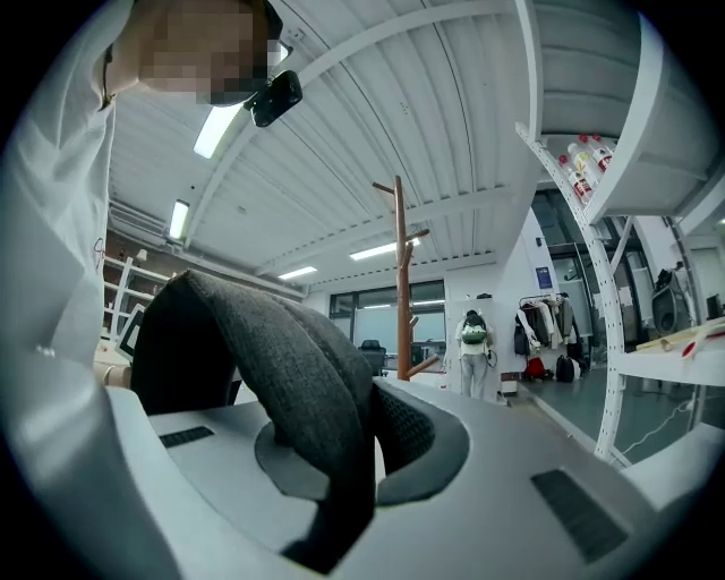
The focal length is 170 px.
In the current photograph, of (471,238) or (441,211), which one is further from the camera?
(471,238)

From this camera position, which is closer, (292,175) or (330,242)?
(292,175)

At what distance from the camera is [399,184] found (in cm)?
57.5

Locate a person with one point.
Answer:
[474, 339]

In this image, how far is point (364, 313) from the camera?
16.231 ft

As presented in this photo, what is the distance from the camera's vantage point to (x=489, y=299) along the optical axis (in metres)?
2.653

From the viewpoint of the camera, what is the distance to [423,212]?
2.115 m

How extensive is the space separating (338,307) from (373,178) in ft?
13.461

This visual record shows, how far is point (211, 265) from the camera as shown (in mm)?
3301

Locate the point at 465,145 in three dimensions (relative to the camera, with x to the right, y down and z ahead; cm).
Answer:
(102.1, -150.5, 127.1)

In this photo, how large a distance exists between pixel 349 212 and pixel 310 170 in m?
0.826

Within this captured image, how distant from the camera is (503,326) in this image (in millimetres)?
2733

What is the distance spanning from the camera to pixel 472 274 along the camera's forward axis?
3.321m

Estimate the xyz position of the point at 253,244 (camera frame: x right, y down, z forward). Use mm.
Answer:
(-2364, -1029, 3164)

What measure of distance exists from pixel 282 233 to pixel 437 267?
10.931 feet

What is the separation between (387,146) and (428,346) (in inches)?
150.55

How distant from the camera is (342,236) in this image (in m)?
2.767

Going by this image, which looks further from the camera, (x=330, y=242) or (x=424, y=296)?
(x=424, y=296)
